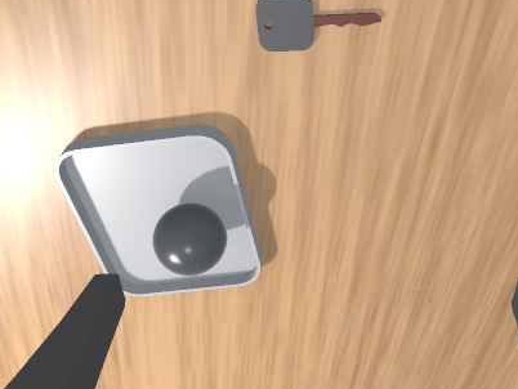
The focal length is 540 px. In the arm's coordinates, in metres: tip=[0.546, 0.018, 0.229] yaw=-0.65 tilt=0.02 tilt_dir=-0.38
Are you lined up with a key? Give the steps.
Key: at (298, 21)
Spot straight below the gripper: (314, 10)
Error right in the picture ≈ -0.008 m
Error up in the picture ≈ -0.005 m
Picture right, in the arm's axes = (cos(yaw), sin(yaw)) = (cos(-0.65), sin(-0.65)) = (0.796, -0.605)
Picture up, in the arm's axes = (-sin(yaw), cos(yaw)) = (0.605, 0.796)
Move = error right * picture right + error up * picture up = -0.008 * (0.796, -0.605) + (-0.005) * (0.605, 0.796) = (-0.009, 0.001) m
New position = tip + move = (0.546, 0.018) + (-0.009, 0.001) = (0.537, 0.019) m
Length of the move = sqrt((-0.009)^2 + 0.001^2) = 0.009 m
Lined up (within 0.02 m)? 0.009 < 0.02, so yes
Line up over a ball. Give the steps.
Ball: at (190, 238)
Spot straight below the gripper: (314, 10)
Error right in the picture ≈ -0.065 m
Error up in the picture ≈ -0.107 m
Picture right, in the arm's axes = (cos(yaw), sin(yaw)) = (cos(-0.65), sin(-0.65)) = (0.796, -0.605)
Picture up, in the arm's axes = (-sin(yaw), cos(yaw)) = (0.605, 0.796)
Move = error right * picture right + error up * picture up = -0.065 * (0.796, -0.605) + (-0.107) * (0.605, 0.796) = (-0.116, -0.046) m
New position = tip + move = (0.546, 0.018) + (-0.116, -0.046) = (0.430, -0.028) m
Length of the move = sqrt((-0.116)^2 + (-0.046)^2) = 0.125 m
Lined up already (within 0.02 m)? 0.125 >= 0.02, so no
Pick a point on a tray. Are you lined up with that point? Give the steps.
Tray: at (146, 186)
Spot straight below the gripper: (314, 10)
Error right in the picture ≈ -0.093 m
Error up in the picture ≈ -0.099 m
Picture right, in the arm's axes = (cos(yaw), sin(yaw)) = (cos(-0.65), sin(-0.65)) = (0.796, -0.605)
Picture up, in the arm's axes = (-sin(yaw), cos(yaw)) = (0.605, 0.796)
Move = error right * picture right + error up * picture up = -0.093 * (0.796, -0.605) + (-0.099) * (0.605, 0.796) = (-0.134, -0.023) m
New position = tip + move = (0.546, 0.018) + (-0.134, -0.023) = (0.412, -0.005) m
Length of the move = sqrt((-0.134)^2 + (-0.023)^2) = 0.136 m
Lined up (within 0.02 m)? 0.136 >= 0.02, so no
